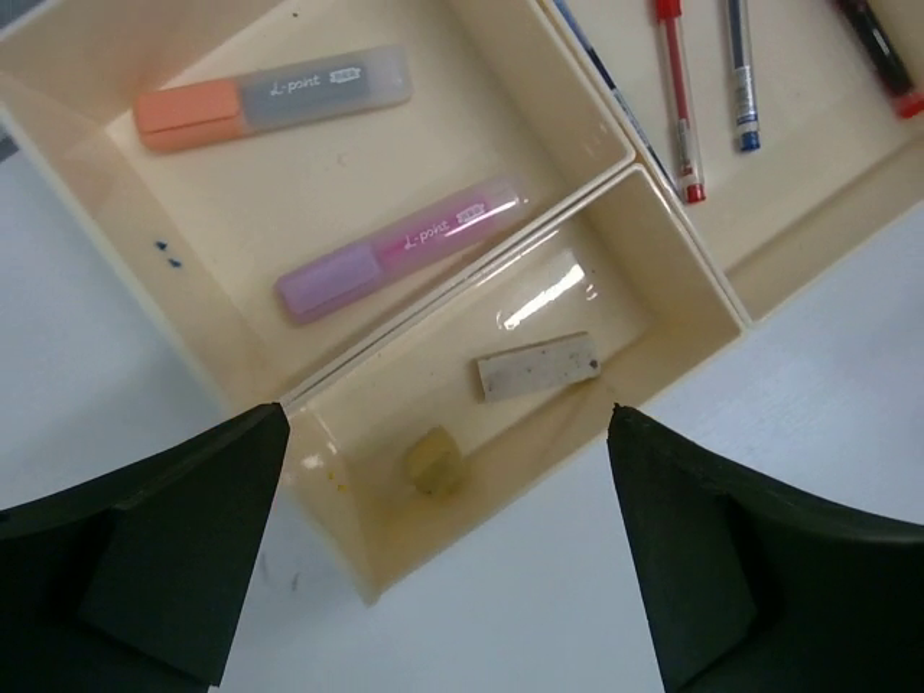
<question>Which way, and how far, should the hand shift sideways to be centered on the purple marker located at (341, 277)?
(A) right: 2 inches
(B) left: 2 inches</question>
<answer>(B)</answer>
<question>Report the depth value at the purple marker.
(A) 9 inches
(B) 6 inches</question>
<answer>(A)</answer>
